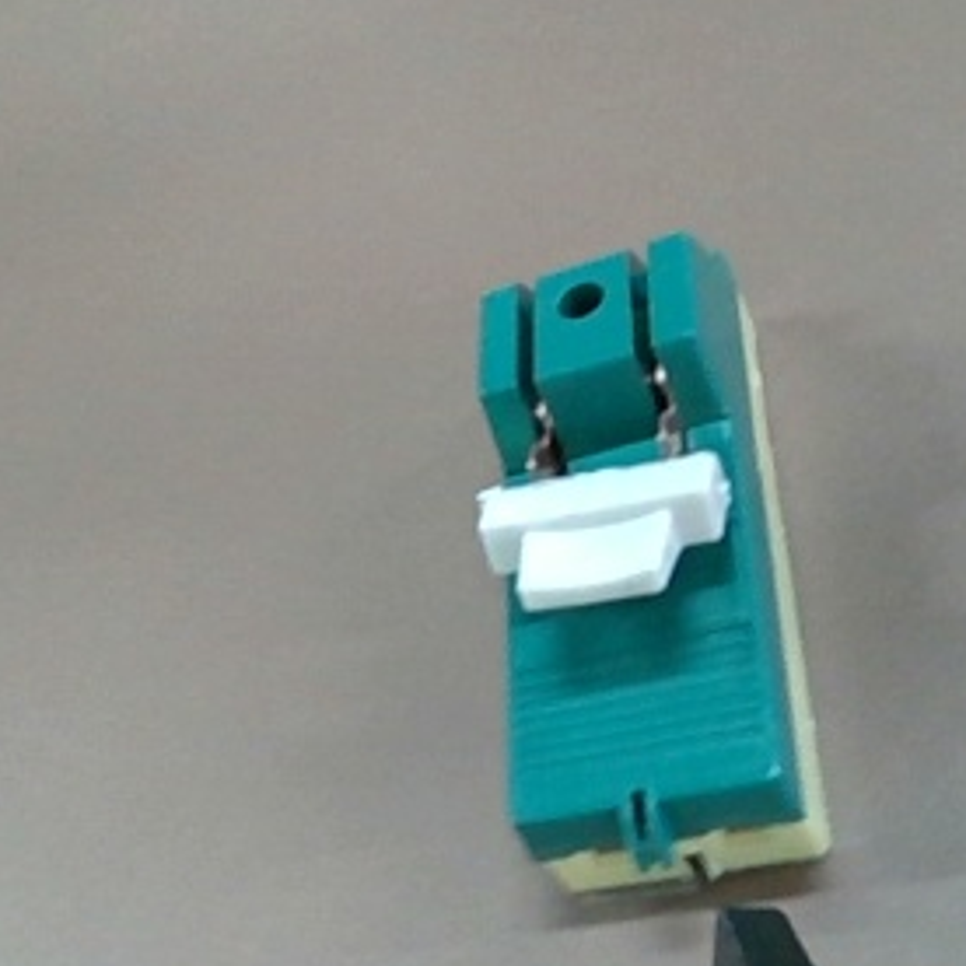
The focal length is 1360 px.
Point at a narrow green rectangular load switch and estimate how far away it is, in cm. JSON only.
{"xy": [631, 523], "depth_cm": 20.8}
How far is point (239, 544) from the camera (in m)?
0.318
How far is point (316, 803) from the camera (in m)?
0.263
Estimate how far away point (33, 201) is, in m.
0.470
